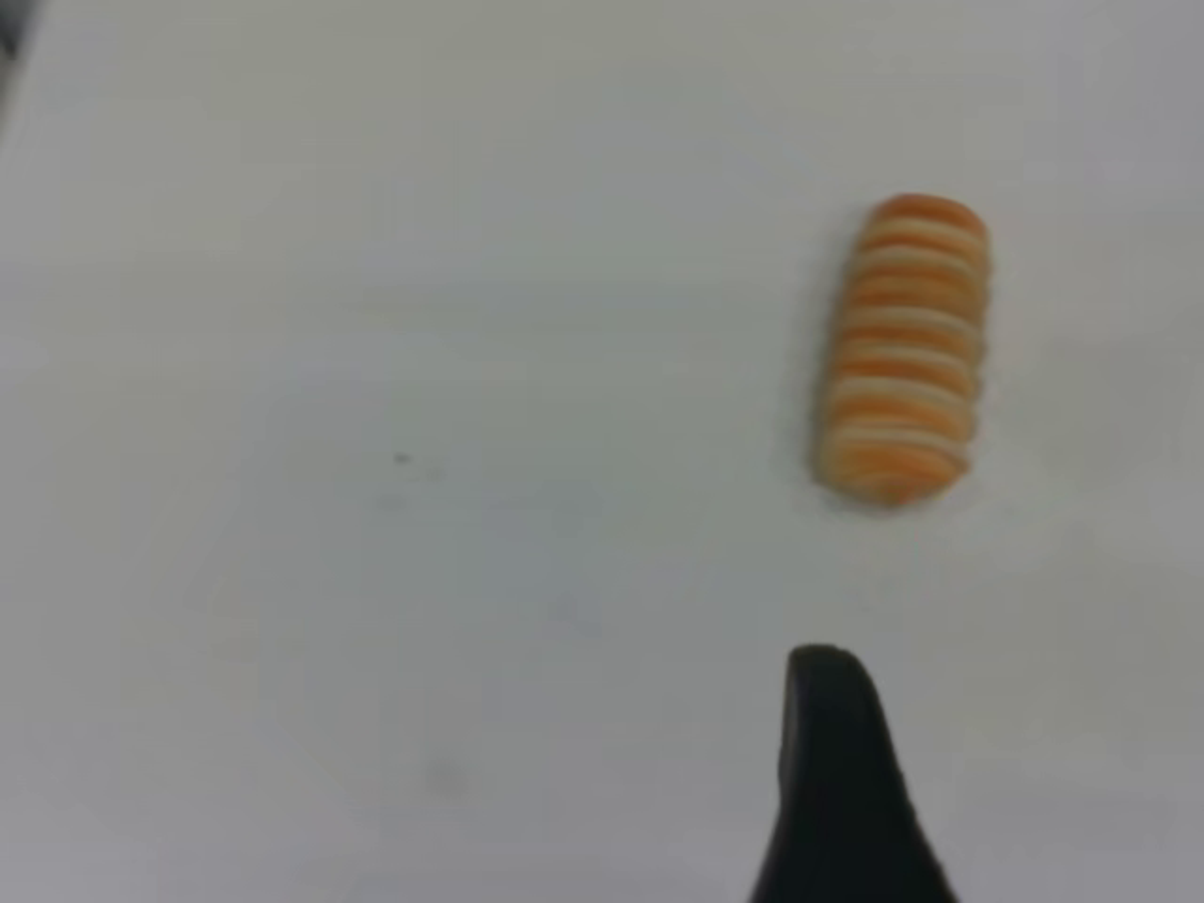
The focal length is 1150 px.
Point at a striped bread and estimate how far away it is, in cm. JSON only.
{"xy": [896, 418], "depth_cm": 45.6}
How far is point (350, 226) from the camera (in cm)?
53.1
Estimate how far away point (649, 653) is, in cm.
45.2
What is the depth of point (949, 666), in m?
0.45
